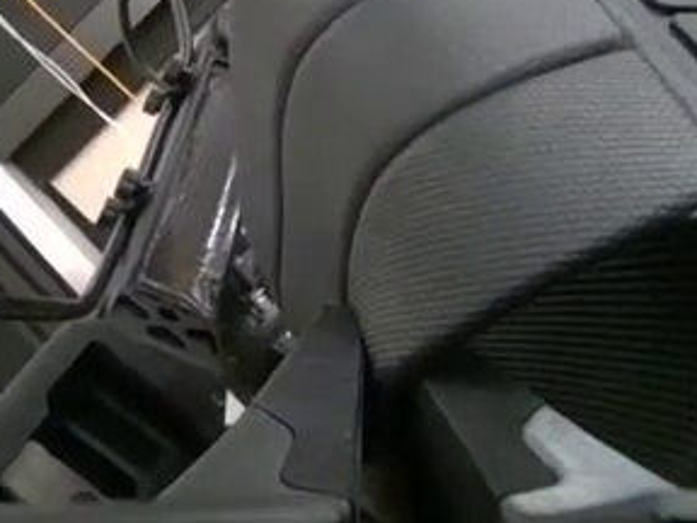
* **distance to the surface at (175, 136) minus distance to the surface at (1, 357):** -2.455 m
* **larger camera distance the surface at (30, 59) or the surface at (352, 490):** the surface at (30, 59)
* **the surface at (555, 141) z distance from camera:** 0.092 m
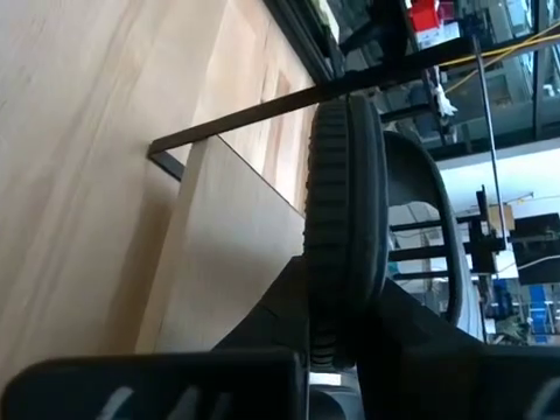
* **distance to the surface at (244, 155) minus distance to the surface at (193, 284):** 0.130 m
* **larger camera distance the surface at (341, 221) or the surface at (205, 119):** the surface at (205, 119)
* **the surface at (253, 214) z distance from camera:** 0.236 m
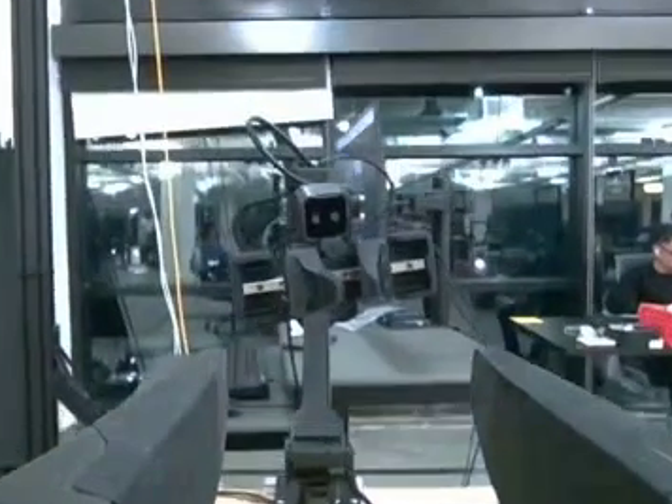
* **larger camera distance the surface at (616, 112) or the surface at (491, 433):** the surface at (616, 112)
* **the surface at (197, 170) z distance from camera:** 3.489 m
